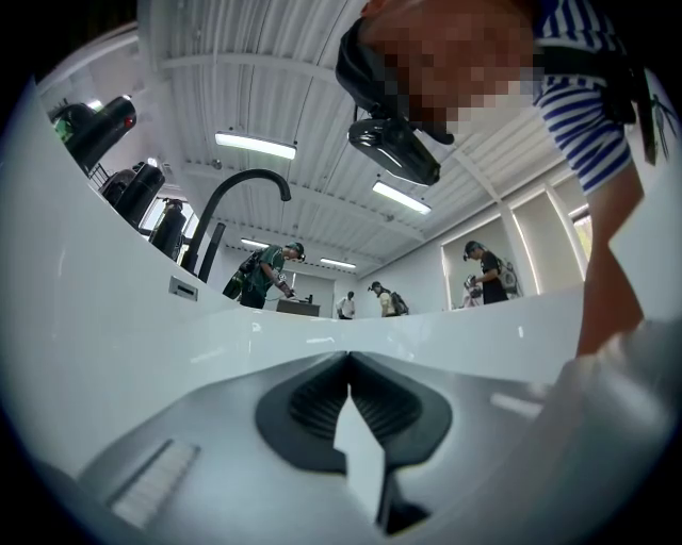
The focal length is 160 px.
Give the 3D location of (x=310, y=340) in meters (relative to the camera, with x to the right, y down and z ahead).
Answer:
(-0.194, 0.399, 0.863)

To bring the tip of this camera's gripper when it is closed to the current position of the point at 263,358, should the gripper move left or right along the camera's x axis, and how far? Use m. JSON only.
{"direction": "left", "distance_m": 0.428}

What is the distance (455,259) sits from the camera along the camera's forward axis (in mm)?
3300

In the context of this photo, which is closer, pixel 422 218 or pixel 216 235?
pixel 216 235

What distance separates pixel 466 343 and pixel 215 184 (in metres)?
4.232

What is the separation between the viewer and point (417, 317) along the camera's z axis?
531 millimetres

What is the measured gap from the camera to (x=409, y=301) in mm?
4177

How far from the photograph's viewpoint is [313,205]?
10.843ft

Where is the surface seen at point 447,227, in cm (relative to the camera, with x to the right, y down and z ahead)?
(236.5, -100.5, 327.0)

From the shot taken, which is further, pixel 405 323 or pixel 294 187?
pixel 294 187

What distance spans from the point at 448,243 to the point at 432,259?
22.53 inches

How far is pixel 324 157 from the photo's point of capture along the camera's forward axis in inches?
88.01

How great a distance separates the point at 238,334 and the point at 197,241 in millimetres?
600

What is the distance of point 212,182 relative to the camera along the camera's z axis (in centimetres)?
249.6

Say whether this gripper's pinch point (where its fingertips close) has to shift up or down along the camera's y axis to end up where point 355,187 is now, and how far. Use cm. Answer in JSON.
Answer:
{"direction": "up", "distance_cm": 161.6}

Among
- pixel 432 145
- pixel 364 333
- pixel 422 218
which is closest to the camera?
pixel 364 333

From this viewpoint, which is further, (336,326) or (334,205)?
(334,205)

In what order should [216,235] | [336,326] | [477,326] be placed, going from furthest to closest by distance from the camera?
1. [336,326]
2. [216,235]
3. [477,326]

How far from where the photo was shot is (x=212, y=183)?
252.7 centimetres

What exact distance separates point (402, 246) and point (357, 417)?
15.236ft

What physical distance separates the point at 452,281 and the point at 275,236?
4772 mm

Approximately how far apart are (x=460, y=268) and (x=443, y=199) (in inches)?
61.67

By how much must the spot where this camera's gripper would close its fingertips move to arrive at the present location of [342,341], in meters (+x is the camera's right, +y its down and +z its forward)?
(-0.020, 0.372, 0.806)

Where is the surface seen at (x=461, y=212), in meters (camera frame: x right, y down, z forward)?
(2.543, -1.267, 2.908)

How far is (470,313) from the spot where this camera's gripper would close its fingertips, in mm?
430

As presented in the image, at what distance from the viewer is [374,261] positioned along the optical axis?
538.2cm

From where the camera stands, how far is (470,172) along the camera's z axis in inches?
81.54
